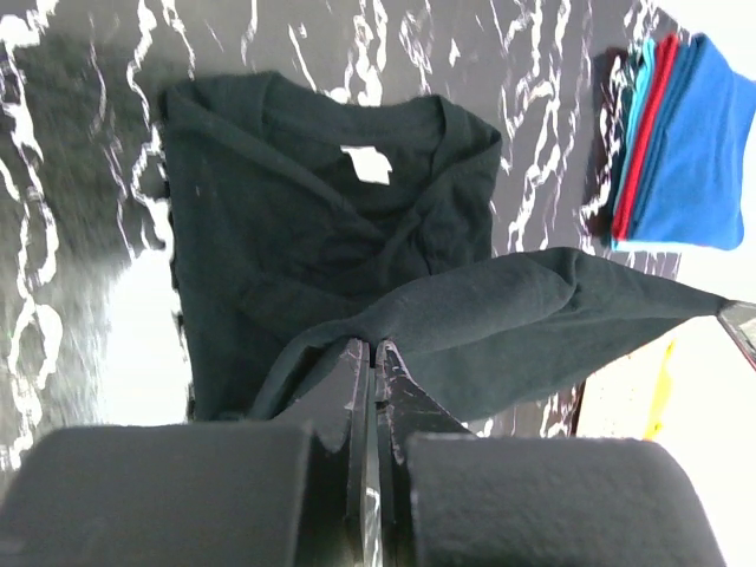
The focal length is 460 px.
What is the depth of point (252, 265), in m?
0.289
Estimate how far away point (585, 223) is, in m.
0.503
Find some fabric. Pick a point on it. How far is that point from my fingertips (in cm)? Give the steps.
Where the fingertips would meet: pixel (373, 347), depth ~ 14.9 cm
Fabric: pixel (667, 47), depth ~ 47.2 cm
Ahead = object depth - fingertip depth = 47.2 - 14.9 = 32.3 cm
Right of the fingertips ~ 30.0 cm
Down from the fingertips ~ -26.8 cm
Straight-line distance = sqrt(ahead**2 + right**2 + down**2) = sqrt(32.3**2 + 30.0**2 + (-26.8)**2) = 51.6 cm
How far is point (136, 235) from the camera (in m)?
0.248
